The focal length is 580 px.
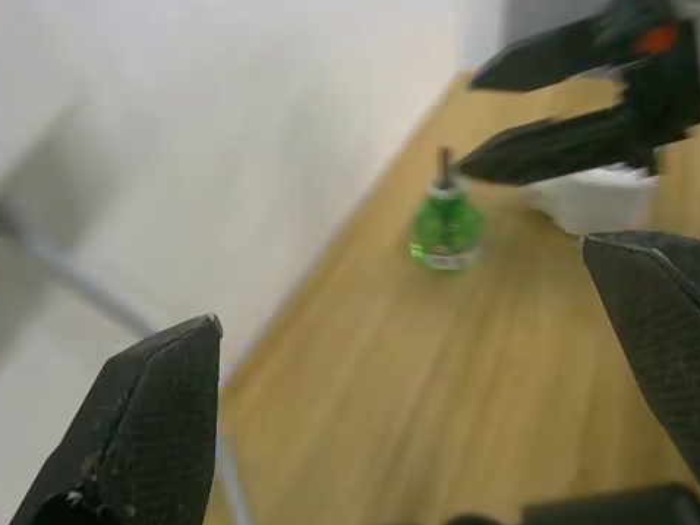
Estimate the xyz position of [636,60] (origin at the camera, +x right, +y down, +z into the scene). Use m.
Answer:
(0.117, -0.082, 0.233)

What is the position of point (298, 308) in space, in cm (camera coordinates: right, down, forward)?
(-3.0, 2.7, 33.5)

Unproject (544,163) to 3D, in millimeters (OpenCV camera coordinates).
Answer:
(82, -42, 243)

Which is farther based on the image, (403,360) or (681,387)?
(403,360)

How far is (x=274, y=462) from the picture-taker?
0.261 m

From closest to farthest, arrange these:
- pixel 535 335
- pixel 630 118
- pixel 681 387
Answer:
1. pixel 681 387
2. pixel 630 118
3. pixel 535 335

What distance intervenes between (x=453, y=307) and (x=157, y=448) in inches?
10.94

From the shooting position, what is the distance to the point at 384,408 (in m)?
0.286

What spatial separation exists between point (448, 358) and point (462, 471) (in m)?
0.065

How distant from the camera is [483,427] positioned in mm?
279

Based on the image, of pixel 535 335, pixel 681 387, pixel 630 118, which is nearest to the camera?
pixel 681 387

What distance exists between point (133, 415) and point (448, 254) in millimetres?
311

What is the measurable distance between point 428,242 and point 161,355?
0.302m

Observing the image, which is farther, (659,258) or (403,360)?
(403,360)

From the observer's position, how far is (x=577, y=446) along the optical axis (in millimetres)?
272

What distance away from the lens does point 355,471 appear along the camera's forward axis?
10.25 inches

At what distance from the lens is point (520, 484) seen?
0.257m

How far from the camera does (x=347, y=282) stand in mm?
352

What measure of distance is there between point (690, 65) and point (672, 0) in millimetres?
26

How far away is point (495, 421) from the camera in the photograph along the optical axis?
281 mm

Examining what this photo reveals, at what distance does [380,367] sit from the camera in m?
0.305

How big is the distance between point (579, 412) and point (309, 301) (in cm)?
15.7
